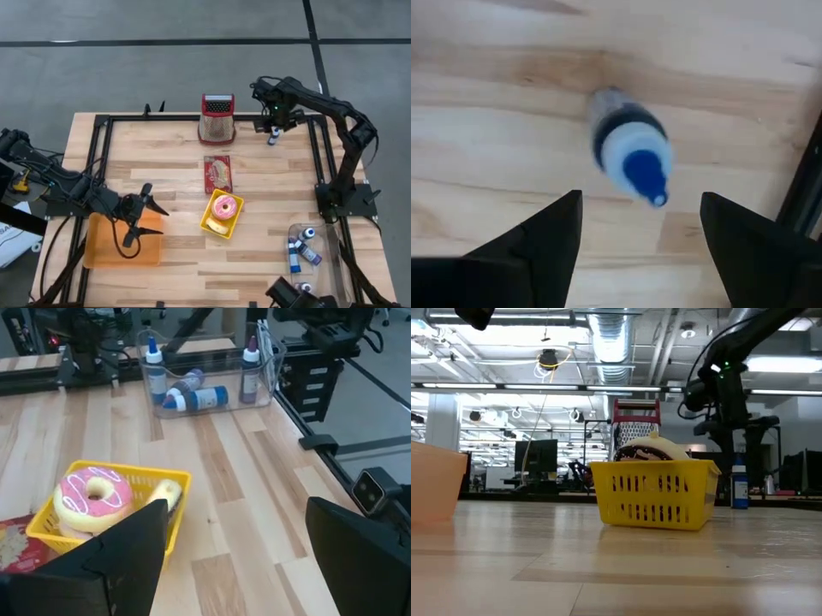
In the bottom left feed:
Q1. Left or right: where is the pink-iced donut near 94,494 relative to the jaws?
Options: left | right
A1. left

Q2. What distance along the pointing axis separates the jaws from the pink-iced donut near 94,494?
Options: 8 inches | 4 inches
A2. 8 inches

